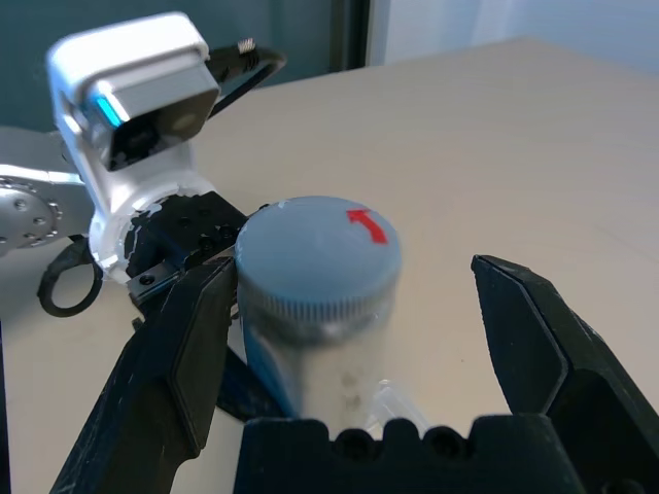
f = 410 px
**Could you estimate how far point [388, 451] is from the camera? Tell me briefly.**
Roughly 5.8 centimeters from the viewpoint.

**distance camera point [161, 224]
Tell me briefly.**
About 18.0 centimeters from the camera.

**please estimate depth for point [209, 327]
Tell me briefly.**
9.8 centimeters, roughly.

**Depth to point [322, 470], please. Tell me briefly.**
Maybe 5.6 centimeters.

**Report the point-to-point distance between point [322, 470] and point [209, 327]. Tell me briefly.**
It comes to 5.2 centimeters.

